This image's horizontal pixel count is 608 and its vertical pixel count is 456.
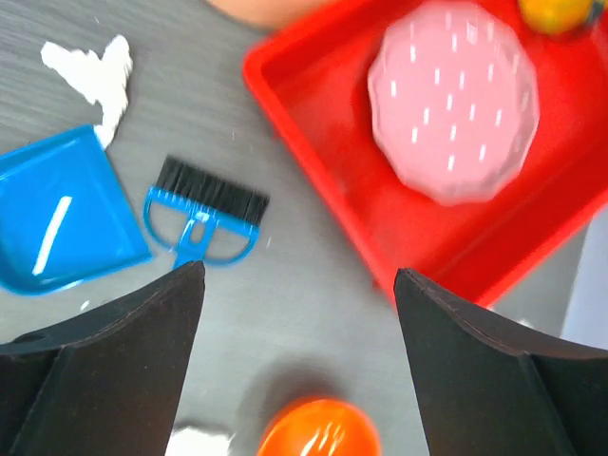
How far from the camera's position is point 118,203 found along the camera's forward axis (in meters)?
0.329

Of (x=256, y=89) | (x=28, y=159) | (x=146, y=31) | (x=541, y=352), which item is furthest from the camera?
(x=146, y=31)

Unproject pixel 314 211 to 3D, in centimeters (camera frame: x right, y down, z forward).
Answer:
(0.9, -1.6, 37.2)

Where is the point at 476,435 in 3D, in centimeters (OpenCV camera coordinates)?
(3.8, 4.6, 8.1)

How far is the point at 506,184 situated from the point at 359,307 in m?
0.217

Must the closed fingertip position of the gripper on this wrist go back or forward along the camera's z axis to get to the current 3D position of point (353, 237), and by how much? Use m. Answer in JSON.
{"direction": "forward", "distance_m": 0.151}

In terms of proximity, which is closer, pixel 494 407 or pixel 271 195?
pixel 494 407

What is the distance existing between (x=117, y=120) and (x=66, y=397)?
311 mm

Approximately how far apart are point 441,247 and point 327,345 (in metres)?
0.160

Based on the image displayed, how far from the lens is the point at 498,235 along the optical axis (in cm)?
39.8

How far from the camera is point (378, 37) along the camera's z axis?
37.6cm

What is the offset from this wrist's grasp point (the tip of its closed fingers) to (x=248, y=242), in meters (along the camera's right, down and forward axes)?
(-0.052, -0.004, 0.208)

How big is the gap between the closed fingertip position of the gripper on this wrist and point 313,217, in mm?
224

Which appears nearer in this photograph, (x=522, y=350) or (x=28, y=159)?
(x=522, y=350)

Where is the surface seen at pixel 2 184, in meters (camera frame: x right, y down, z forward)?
(-0.254, -0.036, 0.308)

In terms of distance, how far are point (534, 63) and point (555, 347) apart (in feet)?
1.546

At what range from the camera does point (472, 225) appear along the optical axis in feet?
1.337

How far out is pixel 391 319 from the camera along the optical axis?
39.3cm

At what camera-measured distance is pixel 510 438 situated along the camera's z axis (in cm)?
7.1

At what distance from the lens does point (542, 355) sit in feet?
0.193

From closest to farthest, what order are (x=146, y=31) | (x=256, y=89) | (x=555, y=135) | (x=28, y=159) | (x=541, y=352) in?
1. (x=541, y=352)
2. (x=256, y=89)
3. (x=28, y=159)
4. (x=146, y=31)
5. (x=555, y=135)

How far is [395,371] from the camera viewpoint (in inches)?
15.53

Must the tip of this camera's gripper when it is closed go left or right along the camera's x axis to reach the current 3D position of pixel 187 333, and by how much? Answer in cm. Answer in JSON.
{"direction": "left", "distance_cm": 3.8}

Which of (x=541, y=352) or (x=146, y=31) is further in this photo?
(x=146, y=31)

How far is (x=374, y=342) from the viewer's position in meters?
0.389

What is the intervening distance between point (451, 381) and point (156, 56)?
357mm

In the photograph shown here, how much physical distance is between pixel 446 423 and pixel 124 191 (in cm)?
32.0
